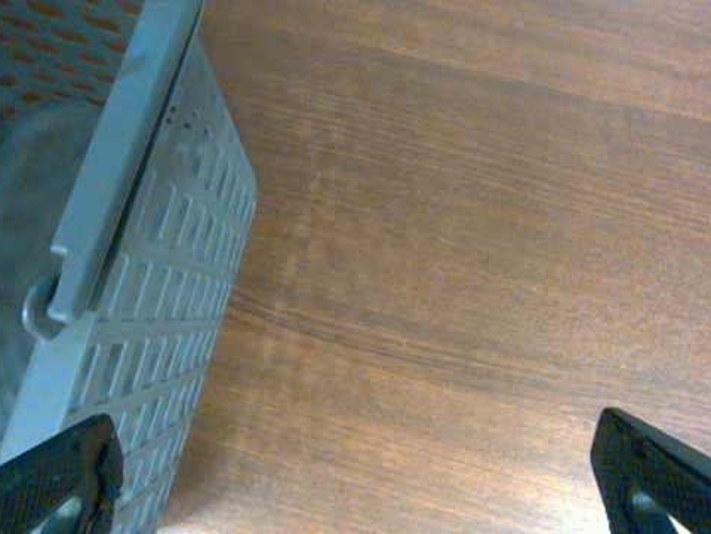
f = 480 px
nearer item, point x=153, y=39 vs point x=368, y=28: Point x=153, y=39.
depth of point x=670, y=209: 41 cm.
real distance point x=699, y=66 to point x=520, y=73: 16 cm.
